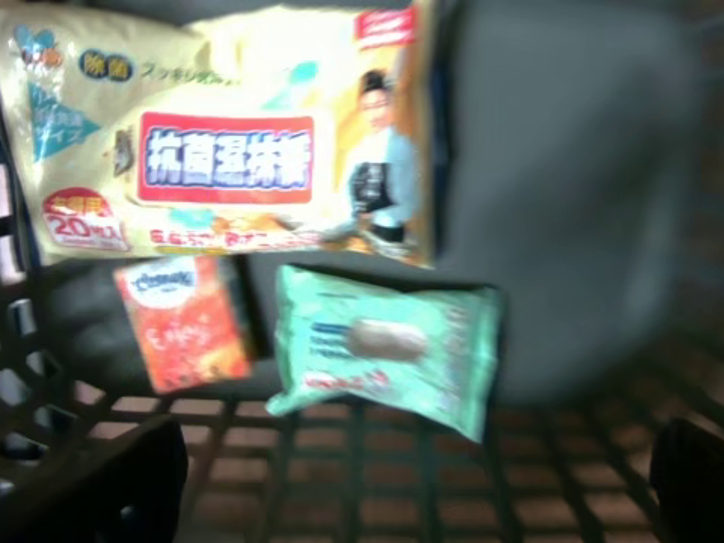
Prompt: L/R offset to the orange packet near (186, 314) from the tips? (in cm) Roughly is fine. Number only. Use signs: + is left.
Response: 12

Prompt: L/R offset to the pale green packet near (379, 344) from the tips? (in cm) Roughly is fine. Number only. Count left as positive.
Response: 2

Prompt: Checking: how far is the orange packet near (186, 314) from my camera right now? (in cm) Roughly is fine. Number only.
Response: 26

Prompt: Along the line the hand is pointing, how far ahead of the fingertips does the pale green packet near (379, 344) lie? (in cm) Roughly is fine. Number only.
Response: 14

